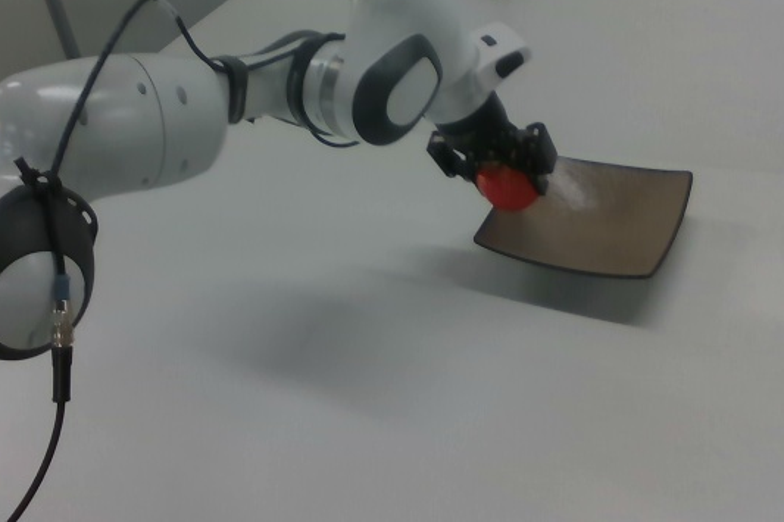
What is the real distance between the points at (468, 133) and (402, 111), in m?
0.143
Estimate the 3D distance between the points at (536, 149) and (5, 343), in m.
0.606
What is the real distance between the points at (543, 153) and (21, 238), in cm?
59.6
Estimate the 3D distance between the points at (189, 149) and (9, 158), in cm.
13.2
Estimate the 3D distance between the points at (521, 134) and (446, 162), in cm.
10.8
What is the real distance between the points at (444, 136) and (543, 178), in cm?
13.6
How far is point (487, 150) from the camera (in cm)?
99.0
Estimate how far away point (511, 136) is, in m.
0.974
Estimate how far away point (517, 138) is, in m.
0.979
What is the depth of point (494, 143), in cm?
98.9
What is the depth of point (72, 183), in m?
0.639
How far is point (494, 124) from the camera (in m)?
0.955
